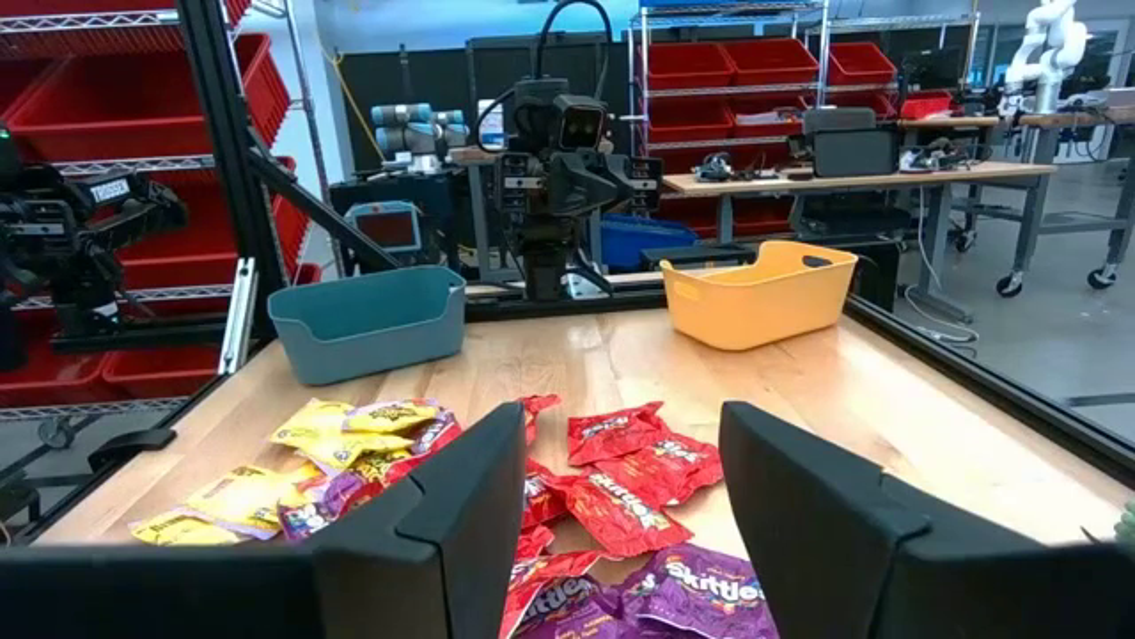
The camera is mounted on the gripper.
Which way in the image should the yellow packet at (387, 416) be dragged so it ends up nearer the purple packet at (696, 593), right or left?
Right.
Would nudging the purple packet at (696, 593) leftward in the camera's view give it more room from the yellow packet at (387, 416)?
No.
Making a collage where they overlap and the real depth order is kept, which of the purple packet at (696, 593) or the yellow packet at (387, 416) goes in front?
The purple packet.
